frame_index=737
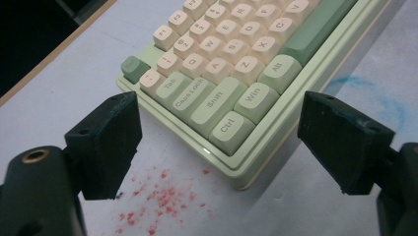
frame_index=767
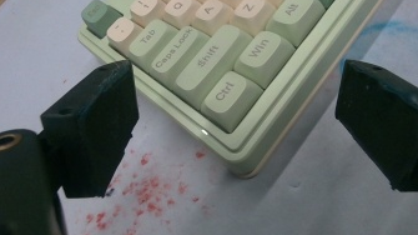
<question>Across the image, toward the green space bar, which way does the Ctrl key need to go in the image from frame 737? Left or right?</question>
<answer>Right</answer>
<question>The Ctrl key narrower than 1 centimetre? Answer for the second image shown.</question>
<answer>No</answer>
